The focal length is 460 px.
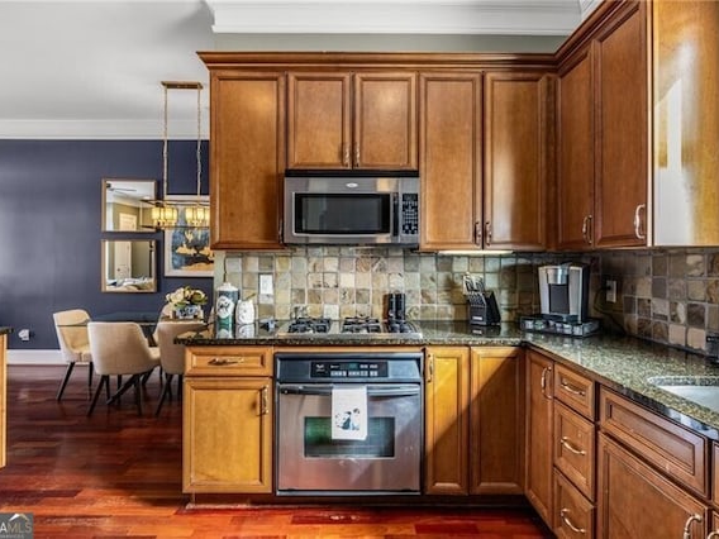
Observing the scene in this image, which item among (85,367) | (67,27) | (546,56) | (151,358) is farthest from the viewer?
(85,367)

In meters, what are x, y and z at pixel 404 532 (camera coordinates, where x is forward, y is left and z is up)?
(2.21, -0.21, -1.25)

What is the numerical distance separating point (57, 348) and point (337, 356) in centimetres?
487

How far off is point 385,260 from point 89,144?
14.9 ft

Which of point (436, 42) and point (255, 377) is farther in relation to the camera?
point (436, 42)

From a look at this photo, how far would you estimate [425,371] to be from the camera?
2.31m

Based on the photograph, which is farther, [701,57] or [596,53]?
[596,53]

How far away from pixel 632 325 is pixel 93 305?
5.62 m

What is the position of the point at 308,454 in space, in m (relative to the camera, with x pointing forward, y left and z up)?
(2.32, 0.26, -0.93)

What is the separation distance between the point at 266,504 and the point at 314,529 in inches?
12.7

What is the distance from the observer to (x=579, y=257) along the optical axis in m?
2.94

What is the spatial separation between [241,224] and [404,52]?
136 cm

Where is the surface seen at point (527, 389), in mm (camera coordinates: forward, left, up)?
(2268, -820, -585)

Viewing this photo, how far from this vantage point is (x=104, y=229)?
557 centimetres

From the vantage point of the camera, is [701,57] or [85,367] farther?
[85,367]

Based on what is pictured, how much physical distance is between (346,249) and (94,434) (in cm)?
238

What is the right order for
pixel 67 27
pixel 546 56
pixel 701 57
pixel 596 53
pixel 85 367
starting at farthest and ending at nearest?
pixel 85 367 → pixel 67 27 → pixel 546 56 → pixel 596 53 → pixel 701 57

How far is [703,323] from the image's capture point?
77.5 inches

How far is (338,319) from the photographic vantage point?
2922 mm

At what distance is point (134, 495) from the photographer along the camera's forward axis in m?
2.56

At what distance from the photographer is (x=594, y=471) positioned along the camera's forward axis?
169 centimetres

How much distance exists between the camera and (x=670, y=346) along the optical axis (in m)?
2.14

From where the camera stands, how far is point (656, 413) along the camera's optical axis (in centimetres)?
132
